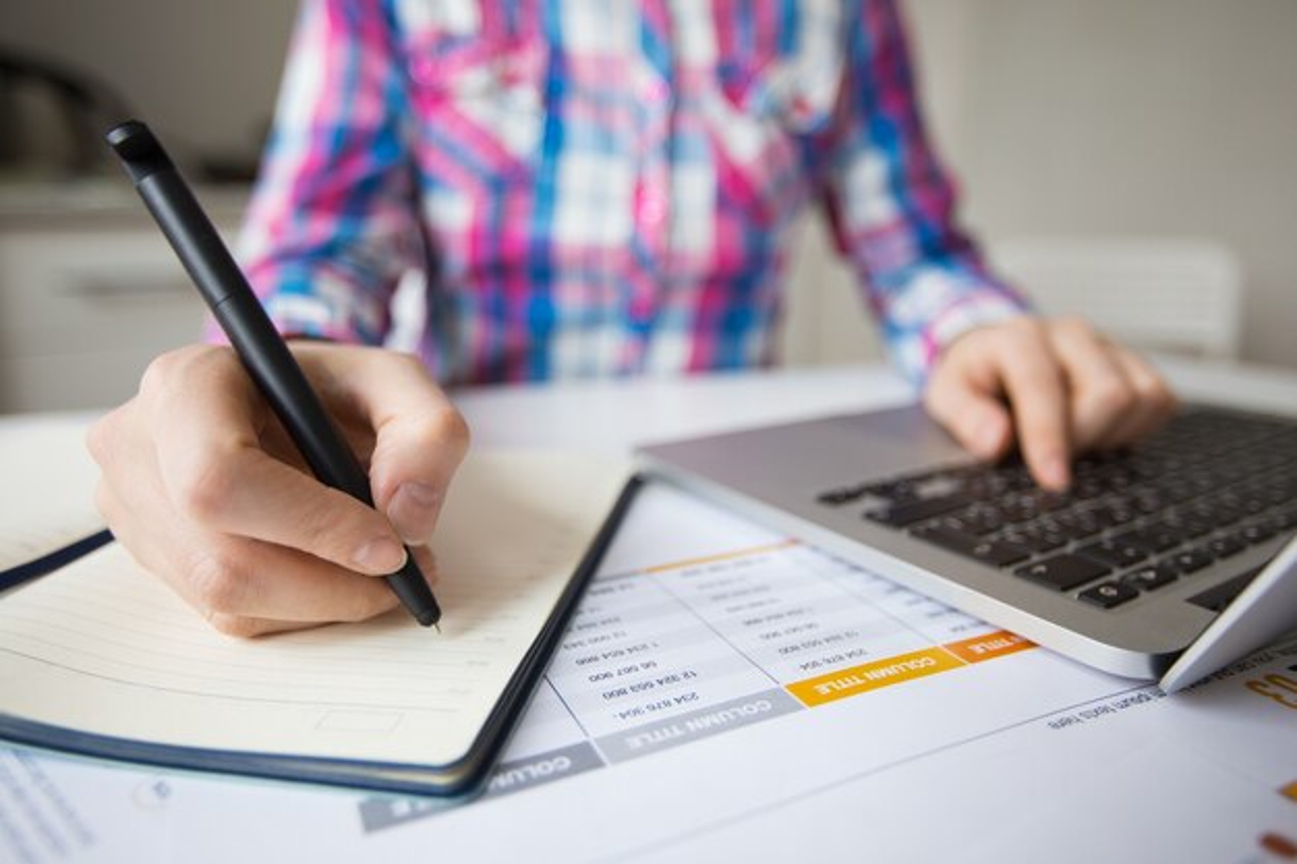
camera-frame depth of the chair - 1.136m
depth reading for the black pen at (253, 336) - 0.255m
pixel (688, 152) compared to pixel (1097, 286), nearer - Pixel (688, 152)
